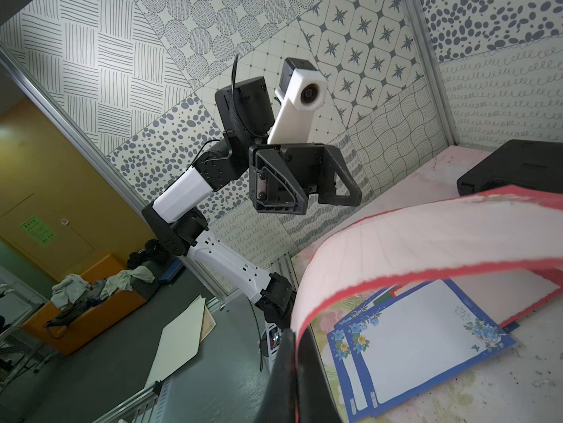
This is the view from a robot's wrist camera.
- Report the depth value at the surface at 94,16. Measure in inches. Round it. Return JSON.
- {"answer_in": 24}
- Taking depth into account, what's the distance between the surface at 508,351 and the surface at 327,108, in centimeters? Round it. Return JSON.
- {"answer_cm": 68}
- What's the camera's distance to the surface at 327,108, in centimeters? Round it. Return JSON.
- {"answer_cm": 76}
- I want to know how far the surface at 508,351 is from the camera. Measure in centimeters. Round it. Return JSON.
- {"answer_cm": 35}
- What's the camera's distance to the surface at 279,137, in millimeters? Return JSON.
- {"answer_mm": 269}
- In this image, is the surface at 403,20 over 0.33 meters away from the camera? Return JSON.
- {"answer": true}
